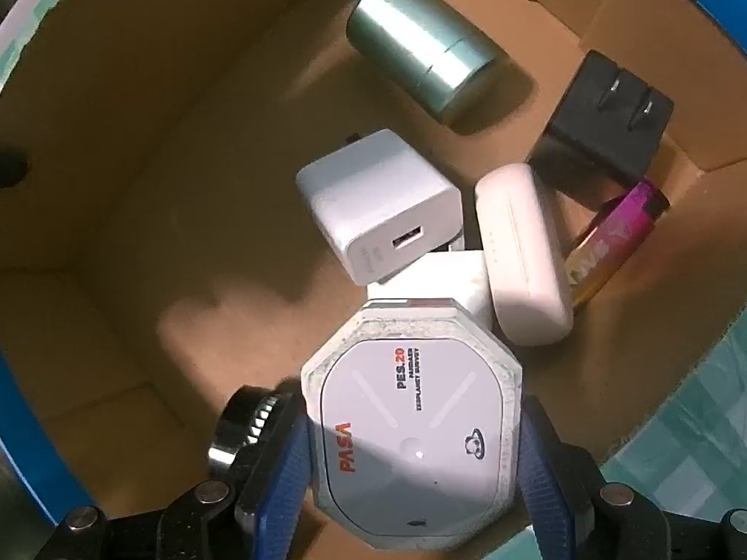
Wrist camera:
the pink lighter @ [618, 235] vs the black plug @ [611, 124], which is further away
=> The pink lighter.
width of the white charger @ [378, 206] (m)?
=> 0.047 metres.
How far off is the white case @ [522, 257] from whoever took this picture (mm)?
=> 163 millimetres.
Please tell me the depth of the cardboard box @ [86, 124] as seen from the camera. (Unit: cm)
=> 16.4 centimetres.
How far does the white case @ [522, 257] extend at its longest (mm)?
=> 72 millimetres.
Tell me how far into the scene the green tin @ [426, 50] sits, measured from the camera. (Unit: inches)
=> 6.4 inches.
